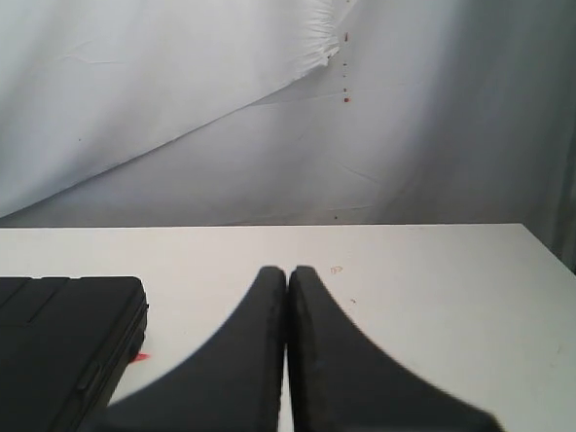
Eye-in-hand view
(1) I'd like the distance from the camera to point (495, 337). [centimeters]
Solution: About 47.5 centimeters from the camera.
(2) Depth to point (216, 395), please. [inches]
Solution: Approximately 2.4 inches.
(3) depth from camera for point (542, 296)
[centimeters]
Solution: About 53.5 centimeters from the camera.
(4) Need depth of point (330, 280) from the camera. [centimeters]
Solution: I'd say 57.2 centimeters.
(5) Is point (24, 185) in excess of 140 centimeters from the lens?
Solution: No.
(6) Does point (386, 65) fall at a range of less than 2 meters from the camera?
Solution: Yes.
